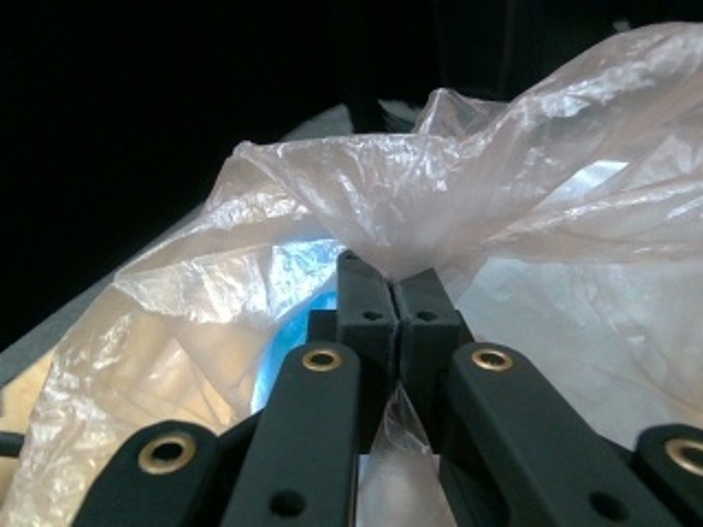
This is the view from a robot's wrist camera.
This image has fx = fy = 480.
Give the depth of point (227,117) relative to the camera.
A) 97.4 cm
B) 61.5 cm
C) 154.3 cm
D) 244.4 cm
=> A)
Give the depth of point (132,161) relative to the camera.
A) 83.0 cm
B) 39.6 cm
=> A)
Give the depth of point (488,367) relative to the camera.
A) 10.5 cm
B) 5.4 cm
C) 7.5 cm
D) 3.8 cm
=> C)
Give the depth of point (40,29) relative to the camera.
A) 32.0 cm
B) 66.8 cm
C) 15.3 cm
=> B)
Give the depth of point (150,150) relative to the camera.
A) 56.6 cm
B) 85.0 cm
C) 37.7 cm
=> B)
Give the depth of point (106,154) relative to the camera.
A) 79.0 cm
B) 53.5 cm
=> A)
